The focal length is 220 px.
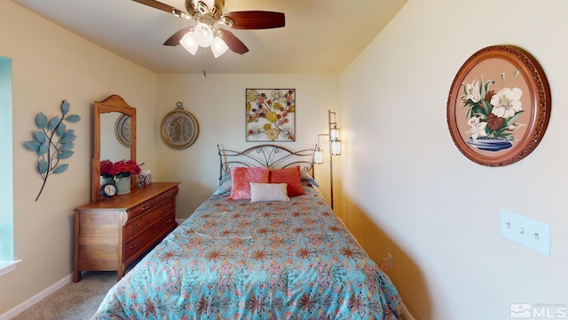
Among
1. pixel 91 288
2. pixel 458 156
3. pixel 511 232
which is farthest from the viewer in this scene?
pixel 91 288

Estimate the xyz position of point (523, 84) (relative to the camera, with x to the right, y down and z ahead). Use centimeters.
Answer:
(97, -30, 88)

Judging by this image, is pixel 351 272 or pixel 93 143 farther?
pixel 93 143

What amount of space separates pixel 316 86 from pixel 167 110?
2.55 metres

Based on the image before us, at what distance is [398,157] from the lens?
1884 millimetres

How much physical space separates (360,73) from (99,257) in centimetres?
358

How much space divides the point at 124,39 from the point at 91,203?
1862 mm

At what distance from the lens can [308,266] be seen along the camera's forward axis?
4.42 ft

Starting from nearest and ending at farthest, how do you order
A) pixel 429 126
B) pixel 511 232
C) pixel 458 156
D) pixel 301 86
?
1. pixel 511 232
2. pixel 458 156
3. pixel 429 126
4. pixel 301 86

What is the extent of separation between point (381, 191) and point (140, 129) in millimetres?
3491

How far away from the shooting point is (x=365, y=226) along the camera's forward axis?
2.72 metres

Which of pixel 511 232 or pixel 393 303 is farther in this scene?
pixel 393 303

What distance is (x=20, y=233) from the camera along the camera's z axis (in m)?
1.85

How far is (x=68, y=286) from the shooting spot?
2162 mm

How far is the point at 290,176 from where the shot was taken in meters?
3.08

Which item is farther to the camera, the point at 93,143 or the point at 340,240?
the point at 93,143

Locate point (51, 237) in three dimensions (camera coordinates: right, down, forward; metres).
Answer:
(-2.23, 0.75, 2.09)

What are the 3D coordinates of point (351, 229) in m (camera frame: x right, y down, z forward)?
(1.02, 1.04, 3.26)

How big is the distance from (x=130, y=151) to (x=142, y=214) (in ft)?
3.64

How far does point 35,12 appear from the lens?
6.32 ft

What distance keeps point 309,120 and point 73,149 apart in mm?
3036

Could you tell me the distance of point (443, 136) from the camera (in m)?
1.36

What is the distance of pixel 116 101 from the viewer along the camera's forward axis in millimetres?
2783
